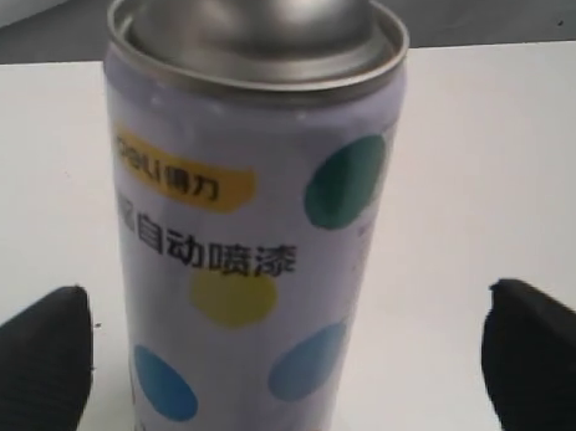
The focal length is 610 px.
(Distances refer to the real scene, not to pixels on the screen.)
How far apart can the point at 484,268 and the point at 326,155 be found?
0.189 m

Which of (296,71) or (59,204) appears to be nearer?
(296,71)

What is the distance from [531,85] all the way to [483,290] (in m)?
0.223

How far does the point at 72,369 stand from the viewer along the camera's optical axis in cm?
10.9

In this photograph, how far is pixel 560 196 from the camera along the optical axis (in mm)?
323

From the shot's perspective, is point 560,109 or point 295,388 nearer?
point 295,388

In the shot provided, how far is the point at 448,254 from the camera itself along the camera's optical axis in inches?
10.92

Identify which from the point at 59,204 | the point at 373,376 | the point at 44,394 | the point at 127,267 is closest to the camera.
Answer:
the point at 44,394

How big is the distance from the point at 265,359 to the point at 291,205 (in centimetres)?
4.1

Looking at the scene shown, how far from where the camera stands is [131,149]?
0.363ft

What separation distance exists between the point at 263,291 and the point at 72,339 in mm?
36

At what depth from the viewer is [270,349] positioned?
132mm

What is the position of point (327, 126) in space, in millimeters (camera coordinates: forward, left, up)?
(102, -7, 15)

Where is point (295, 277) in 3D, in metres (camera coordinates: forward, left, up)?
(0.121, -0.001, -0.012)

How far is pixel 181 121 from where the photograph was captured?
101 mm

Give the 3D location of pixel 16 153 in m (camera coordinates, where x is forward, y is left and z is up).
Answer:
(0.297, 0.131, 0.030)

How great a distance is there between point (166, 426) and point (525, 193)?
23.5 cm

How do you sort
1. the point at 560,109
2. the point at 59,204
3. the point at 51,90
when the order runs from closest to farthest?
the point at 59,204
the point at 51,90
the point at 560,109

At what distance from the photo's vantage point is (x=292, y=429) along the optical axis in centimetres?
15.5

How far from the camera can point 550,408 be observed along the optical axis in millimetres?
98

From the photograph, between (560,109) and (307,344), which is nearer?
(307,344)

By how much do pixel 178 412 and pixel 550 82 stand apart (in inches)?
15.00

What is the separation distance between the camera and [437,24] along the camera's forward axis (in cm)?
77.9
